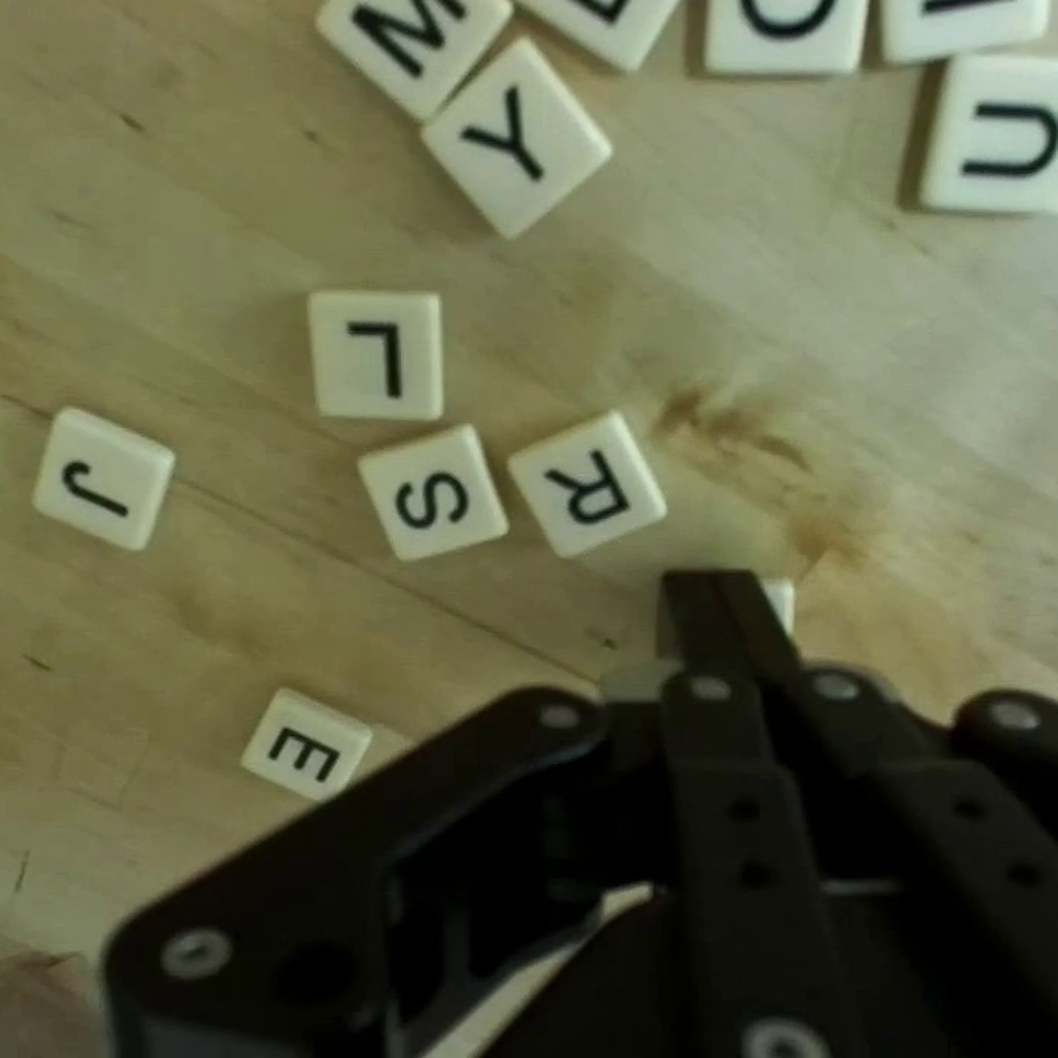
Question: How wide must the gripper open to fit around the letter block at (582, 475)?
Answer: ~0.019 meters.

